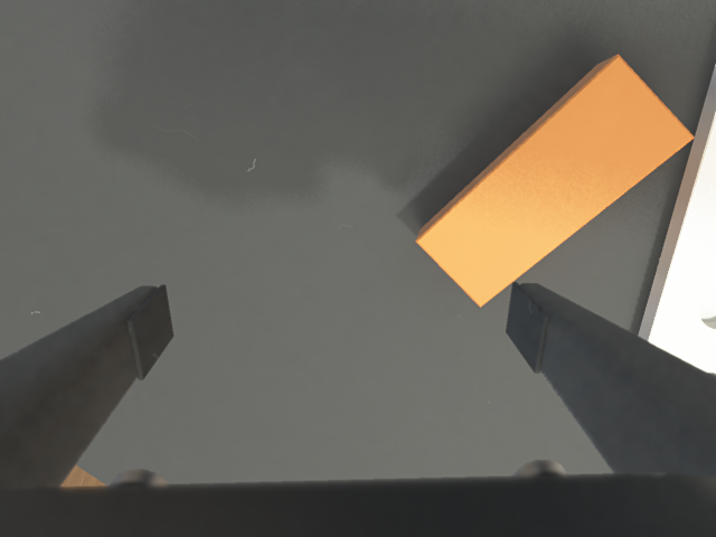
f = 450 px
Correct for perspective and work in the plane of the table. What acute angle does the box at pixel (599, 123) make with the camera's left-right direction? Roughly 46 deg.
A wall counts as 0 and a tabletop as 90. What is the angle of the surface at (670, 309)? Roughly 90 deg.
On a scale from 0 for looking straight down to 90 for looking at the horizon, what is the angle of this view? Roughly 21 deg.
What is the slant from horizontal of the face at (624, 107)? Roughly 0 deg.
